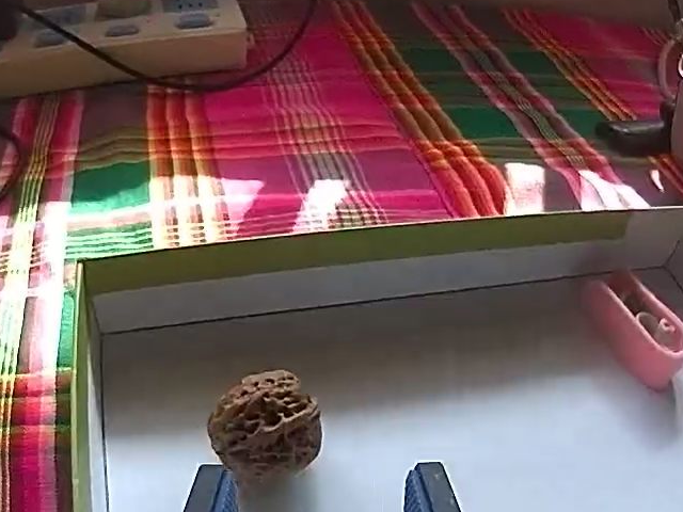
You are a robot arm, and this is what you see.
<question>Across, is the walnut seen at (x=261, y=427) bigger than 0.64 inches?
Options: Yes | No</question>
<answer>Yes</answer>
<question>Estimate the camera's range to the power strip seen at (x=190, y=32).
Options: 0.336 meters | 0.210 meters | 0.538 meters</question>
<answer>0.336 meters</answer>
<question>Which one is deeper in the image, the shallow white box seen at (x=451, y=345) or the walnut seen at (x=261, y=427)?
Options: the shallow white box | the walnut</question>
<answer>the shallow white box</answer>
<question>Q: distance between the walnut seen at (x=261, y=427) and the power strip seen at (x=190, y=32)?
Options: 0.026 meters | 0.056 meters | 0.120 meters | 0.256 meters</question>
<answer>0.256 meters</answer>
